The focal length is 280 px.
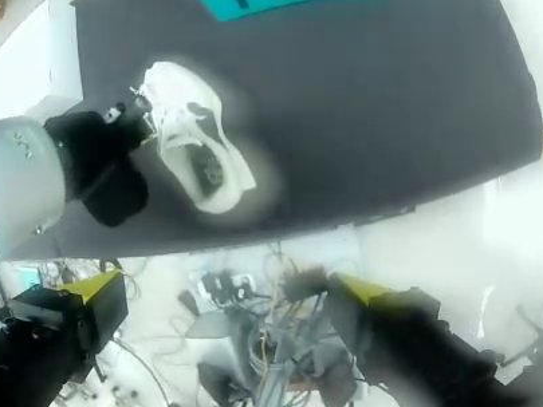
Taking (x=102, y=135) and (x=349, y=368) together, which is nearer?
(x=102, y=135)

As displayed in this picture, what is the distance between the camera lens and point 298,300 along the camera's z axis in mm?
1199

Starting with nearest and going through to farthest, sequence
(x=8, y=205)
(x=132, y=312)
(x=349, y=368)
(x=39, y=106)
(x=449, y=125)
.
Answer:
(x=8, y=205), (x=449, y=125), (x=39, y=106), (x=349, y=368), (x=132, y=312)

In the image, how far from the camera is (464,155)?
40.9 cm

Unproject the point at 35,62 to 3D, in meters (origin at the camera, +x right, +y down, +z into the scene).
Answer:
(-0.527, -0.314, 0.413)

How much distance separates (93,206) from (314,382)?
1.30 meters

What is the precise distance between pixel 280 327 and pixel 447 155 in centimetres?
103.7

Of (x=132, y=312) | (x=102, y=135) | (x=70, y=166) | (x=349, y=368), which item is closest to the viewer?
(x=70, y=166)

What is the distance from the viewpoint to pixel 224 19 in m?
0.42

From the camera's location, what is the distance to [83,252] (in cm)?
59.5

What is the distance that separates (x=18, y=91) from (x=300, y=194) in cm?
70.0

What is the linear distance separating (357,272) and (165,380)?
1551 millimetres

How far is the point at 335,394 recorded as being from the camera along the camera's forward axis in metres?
0.91

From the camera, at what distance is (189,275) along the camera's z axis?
1296 millimetres

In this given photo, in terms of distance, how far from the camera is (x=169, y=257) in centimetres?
141.0

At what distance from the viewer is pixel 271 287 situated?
47.90 inches

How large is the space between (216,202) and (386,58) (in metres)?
0.37

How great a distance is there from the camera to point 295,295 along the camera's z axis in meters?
1.20

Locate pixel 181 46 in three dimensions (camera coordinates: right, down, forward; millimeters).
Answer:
(-163, -296, 455)

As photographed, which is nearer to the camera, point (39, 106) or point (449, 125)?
point (449, 125)

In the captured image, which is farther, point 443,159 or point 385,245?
point 385,245

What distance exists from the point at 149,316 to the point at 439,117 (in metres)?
1.75

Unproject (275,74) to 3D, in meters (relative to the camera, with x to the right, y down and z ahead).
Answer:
(0.011, -0.215, 0.440)
